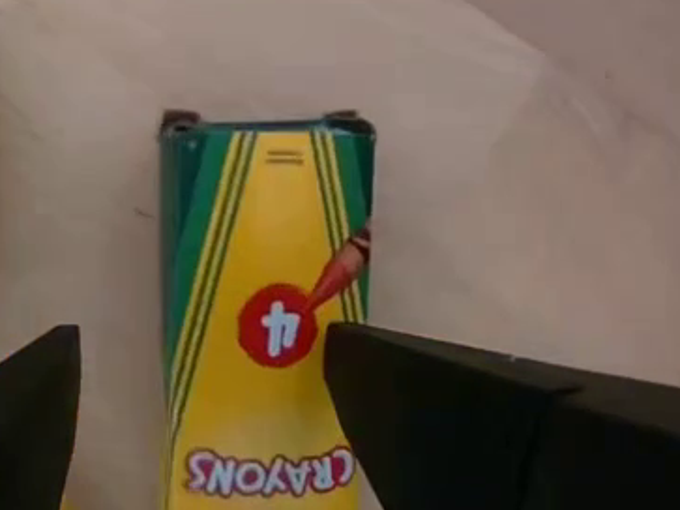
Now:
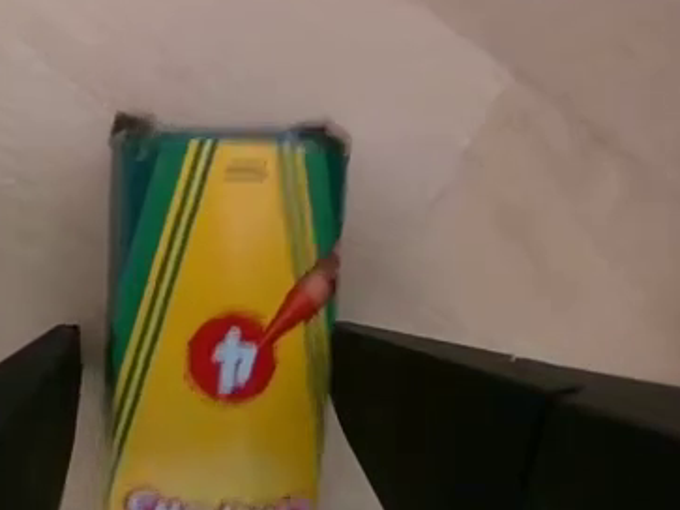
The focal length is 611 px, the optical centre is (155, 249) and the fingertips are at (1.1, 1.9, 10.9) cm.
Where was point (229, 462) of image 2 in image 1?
[280, 418]
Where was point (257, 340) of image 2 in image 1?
[299, 308]
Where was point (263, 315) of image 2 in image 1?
[304, 286]
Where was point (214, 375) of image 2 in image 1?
[263, 340]
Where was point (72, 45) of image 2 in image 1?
[129, 48]
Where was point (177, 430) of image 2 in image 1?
[232, 390]
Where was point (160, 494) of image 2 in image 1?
[216, 454]
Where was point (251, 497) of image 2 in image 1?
[302, 450]
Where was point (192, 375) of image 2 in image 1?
[243, 340]
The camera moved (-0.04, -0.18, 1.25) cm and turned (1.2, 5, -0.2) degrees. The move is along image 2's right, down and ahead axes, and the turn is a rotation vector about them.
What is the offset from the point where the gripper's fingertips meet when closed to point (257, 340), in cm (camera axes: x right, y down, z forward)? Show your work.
Match in image 1: (299, 308)
Lens distortion: small
Without the rotation = (299, 308) rotated by (-1.2, -5, 0.2) degrees = (244, 320)
Shift in y = 320 − 340 = -20 px
Pixels from centre = 320 − 249 = 71 px
Depth = (focal length × move down − pixels from centre × move ahead) / shift = (611 × (-0.18) − 71 × 1.25) / (-20) = (-109.98 − 88.75) / (-20) = -198.73 / (-20) = 9.9 cm
Right of the camera = (x − centre x) × depth / focal length = (257 − 155) × 9.9 / 611 = 1.7 cm
Down from the camera = (y − centre y) × depth / focal length = (340 − 249) × 9.9 / 611 = 1.5 cm
From the fingertips = (right, down, depth) − fingertips = (1.7, 1.5, 9.9) − (1.1, 1.9, 10.9) = (0.6, -0.4, -1.0) cm
Is that point where the fingertips would close? yes
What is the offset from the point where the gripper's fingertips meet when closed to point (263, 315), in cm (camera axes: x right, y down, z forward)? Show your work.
Match in image 1: (304, 286)
Lens distortion: small, but the point shifts too little to triangulate reliably
Depth ≈ 9.2 cm
Right of the camera = (x − centre x) × depth / focal length = (263 − 155) × 9.2 / 611 = 1.6 cm
Down from the camera = (y − centre y) × depth / focal length = (315 − 249) × 9.2 / 611 = 1.0 cm
From the fingertips = (right, down, depth) − fingertips = (1.6, 1.0, 9.2) − (1.1, 1.9, 10.9) = (0.5, -0.9, -1.7) cm
Is that point where the fingertips would close? maybe
